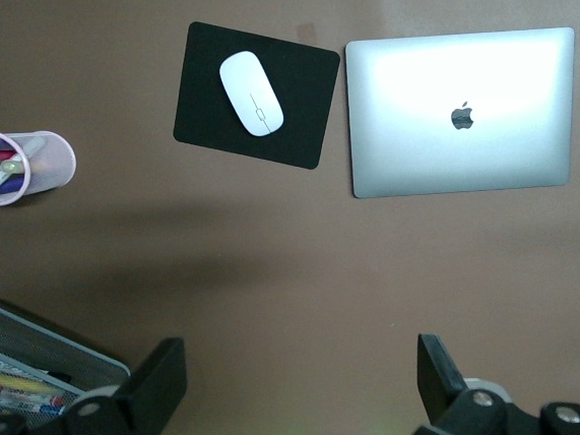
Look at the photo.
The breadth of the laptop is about 20.9 cm.
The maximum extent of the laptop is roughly 30.2 cm.
